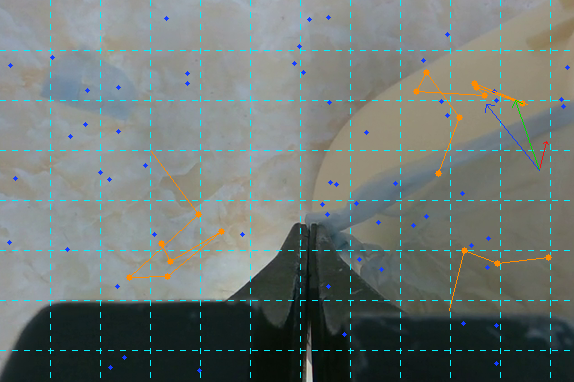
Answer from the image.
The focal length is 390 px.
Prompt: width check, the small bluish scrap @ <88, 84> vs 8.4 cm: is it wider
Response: no

